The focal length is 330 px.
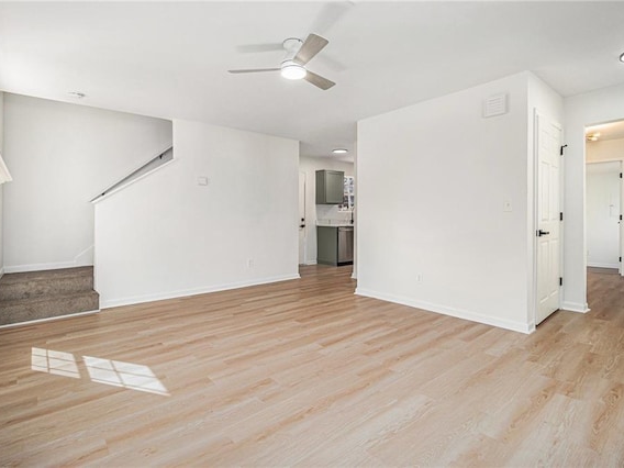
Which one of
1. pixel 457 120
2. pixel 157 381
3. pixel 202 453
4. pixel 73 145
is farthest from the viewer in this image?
pixel 73 145

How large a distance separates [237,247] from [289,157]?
6.34 ft

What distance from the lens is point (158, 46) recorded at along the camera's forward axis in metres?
2.70

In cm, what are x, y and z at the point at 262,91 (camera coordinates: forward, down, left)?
(370, -159, 56)

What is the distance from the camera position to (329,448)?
1.64 meters

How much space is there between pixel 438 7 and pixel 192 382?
3042mm

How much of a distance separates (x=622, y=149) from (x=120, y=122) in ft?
28.9

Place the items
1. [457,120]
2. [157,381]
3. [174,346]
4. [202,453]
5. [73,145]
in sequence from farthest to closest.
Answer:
1. [73,145]
2. [457,120]
3. [174,346]
4. [157,381]
5. [202,453]

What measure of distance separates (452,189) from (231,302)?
315 cm

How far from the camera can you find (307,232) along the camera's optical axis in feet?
26.5

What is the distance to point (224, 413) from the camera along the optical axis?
1.94m

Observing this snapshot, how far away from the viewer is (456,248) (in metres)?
3.83

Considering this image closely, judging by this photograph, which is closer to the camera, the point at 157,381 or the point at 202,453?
the point at 202,453

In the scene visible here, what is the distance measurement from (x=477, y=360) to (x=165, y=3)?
3.42 m

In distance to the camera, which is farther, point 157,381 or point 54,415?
point 157,381

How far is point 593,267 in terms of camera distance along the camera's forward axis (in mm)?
7490

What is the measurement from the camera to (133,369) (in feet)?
8.21

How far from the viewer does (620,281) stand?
5760mm

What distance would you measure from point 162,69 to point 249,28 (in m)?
1.19

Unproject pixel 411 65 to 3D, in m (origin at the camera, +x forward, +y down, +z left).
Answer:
(3.08, -1.56, -0.92)

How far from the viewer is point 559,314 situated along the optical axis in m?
3.89

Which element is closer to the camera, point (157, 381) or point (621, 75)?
point (157, 381)

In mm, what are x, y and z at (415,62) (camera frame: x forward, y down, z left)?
(3015, -1560, -941)
